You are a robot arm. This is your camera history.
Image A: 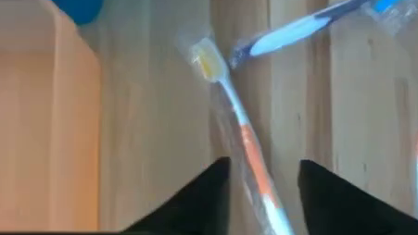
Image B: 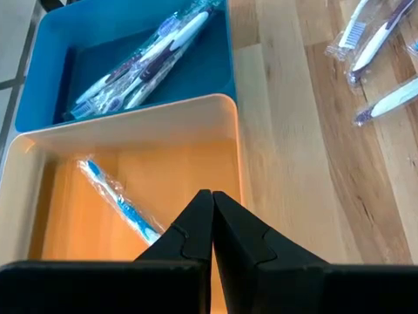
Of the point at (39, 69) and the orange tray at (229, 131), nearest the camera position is the orange tray at (229, 131).
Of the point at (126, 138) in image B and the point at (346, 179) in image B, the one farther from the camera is the point at (126, 138) in image B.
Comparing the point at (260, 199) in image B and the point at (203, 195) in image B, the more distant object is the point at (260, 199) in image B.
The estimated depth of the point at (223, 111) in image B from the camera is 26cm.
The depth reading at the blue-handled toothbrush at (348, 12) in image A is 22cm.
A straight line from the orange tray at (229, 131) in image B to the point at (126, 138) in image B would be 11cm long.
